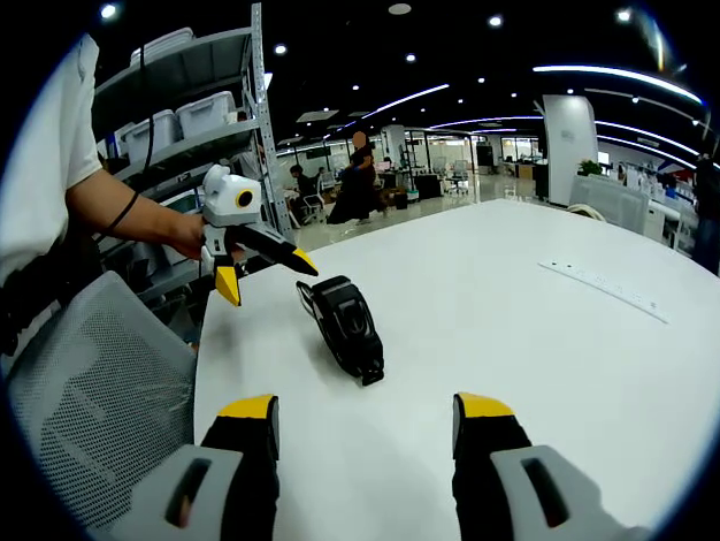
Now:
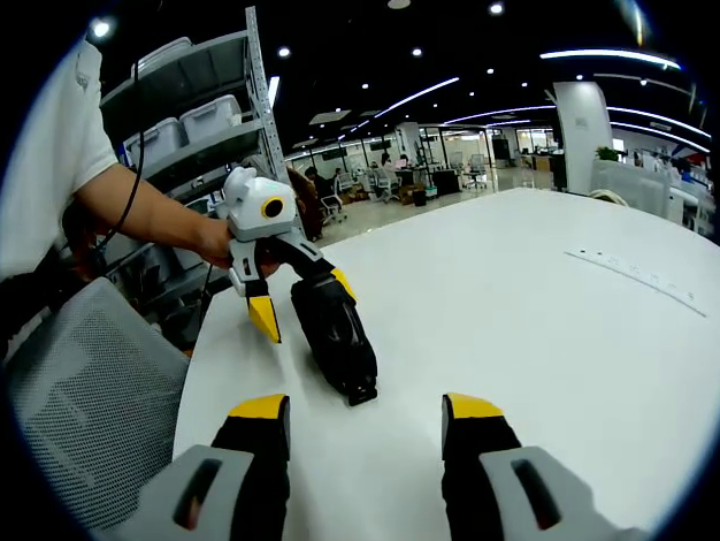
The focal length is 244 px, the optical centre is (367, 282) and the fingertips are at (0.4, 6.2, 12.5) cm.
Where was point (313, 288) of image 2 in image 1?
[332, 290]
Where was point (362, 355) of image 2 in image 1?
[373, 344]
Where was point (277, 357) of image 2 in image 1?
[285, 350]
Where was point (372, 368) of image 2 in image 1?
[379, 355]
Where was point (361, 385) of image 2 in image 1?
[371, 369]
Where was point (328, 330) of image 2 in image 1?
[349, 324]
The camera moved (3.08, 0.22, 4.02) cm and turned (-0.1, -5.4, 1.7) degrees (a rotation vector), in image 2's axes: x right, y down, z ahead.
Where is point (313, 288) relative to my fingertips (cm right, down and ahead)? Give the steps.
Same point in image 1: (332, 290)
Lens distortion: small
Corrected for the turn = (332, 290) rotated by (0.1, 5.4, -1.7) degrees = (355, 290)
Shift in x = 355 - 313 = 42 px
Pixels from centre = 355 - 367 = -12 px
Depth = (focal length * move right - pixels from centre * move ahead) / shift = (244 * 3.08 - (-12) * 4.02) / 42 = (751.52 - (-48.24)) / 42 = 799.76 / 42 = 19.0 cm
Right of the camera = (x - centre x) * depth / focal length = (313 - 367) * 19.0 / 244 = -4.2 cm
Down from the camera = (y - centre y) * depth / focal length = (288 - 282) * 19.0 / 244 = 0.5 cm
From the fingertips = (right, down, depth) - fingertips = (-4.2, 0.5, 19.0) - (0.4, 6.2, 12.5) = (-4.6, -5.7, 6.5) cm
Between the fingers? no
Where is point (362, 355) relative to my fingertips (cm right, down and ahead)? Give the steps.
Same point in image 1: (373, 344)
Lens distortion: small
Corrected for the turn = (373, 344) rotated by (0.1, 5.4, -1.7) degrees = (398, 343)
Shift in x = 398 - 362 = 36 px
Pixels from centre = 398 - 367 = 31 px
Depth = (focal length * move right - pixels from centre * move ahead) / shift = (244 * 3.08 - 31 * 4.02) / 36 = (751.52 - 124.62) / 36 = 626.9 / 36 = 17.4 cm
Right of the camera = (x - centre x) * depth / focal length = (362 - 367) * 17.4 / 244 = -0.4 cm
Down from the camera = (y - centre y) * depth / focal length = (355 - 282) * 17.4 / 244 = 5.2 cm
From the fingertips = (right, down, depth) - fingertips = (-0.4, 5.2, 17.4) - (0.4, 6.2, 12.5) = (-0.8, -1.0, 4.9) cm
Between the fingers? no
